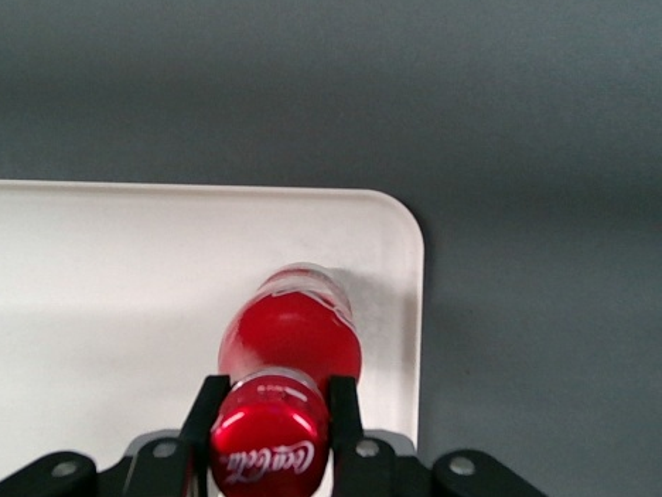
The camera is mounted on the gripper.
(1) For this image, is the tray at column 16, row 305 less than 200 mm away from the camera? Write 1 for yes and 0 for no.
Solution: 0
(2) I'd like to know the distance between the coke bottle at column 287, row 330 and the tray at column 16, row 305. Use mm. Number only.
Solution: 245
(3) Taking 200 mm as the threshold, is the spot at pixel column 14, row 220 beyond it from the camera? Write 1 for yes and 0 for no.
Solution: 1
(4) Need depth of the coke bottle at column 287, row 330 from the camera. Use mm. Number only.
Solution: 168
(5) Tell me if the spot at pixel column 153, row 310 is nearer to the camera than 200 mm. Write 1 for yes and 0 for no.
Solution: 0
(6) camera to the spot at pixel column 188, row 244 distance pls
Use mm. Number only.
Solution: 327
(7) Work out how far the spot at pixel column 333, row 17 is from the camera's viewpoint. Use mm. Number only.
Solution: 324
